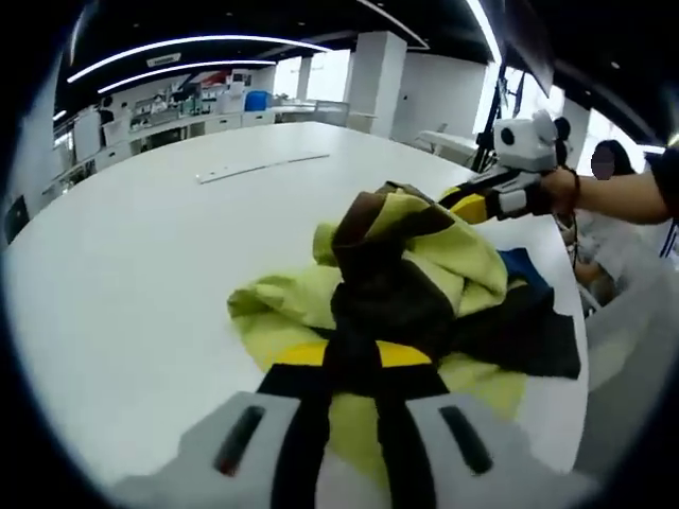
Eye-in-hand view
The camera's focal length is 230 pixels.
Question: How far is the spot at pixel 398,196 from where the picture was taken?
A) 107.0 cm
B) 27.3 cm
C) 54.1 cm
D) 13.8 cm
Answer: D) 13.8 cm

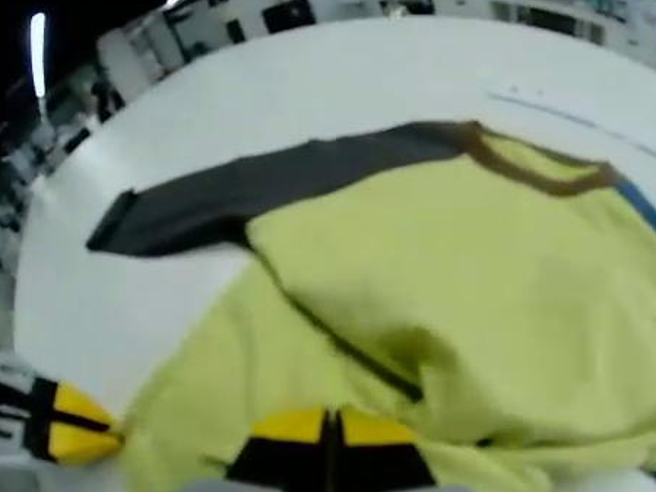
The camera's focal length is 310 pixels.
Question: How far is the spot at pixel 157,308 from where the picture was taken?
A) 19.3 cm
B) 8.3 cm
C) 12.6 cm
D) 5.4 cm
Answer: A) 19.3 cm

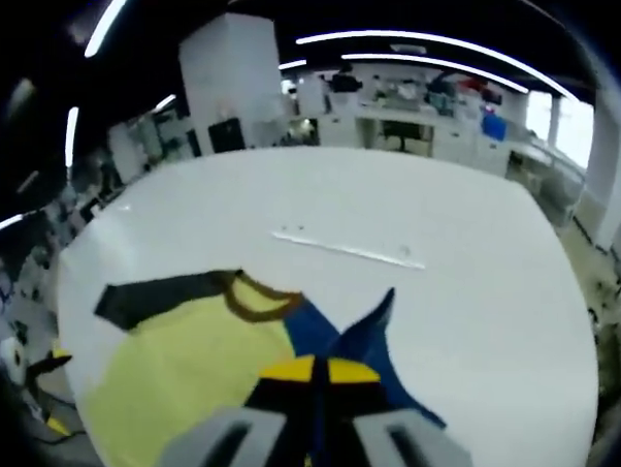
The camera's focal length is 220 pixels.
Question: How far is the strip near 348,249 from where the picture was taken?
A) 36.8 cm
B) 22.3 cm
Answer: A) 36.8 cm

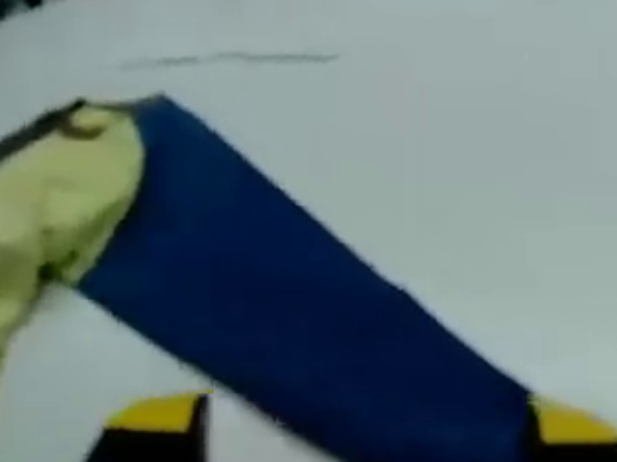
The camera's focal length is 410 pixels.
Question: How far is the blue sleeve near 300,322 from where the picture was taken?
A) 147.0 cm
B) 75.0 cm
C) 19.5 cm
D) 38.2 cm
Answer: C) 19.5 cm

